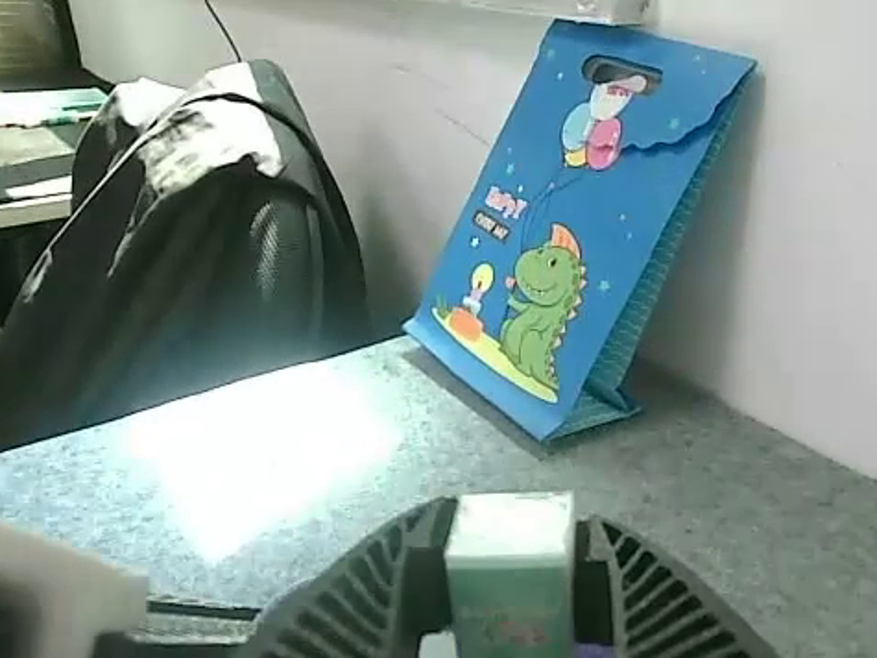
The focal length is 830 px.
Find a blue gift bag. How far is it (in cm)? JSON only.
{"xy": [558, 254], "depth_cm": 55.7}
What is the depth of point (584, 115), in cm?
56.4
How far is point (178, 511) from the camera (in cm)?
47.3
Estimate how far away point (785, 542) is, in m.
0.457
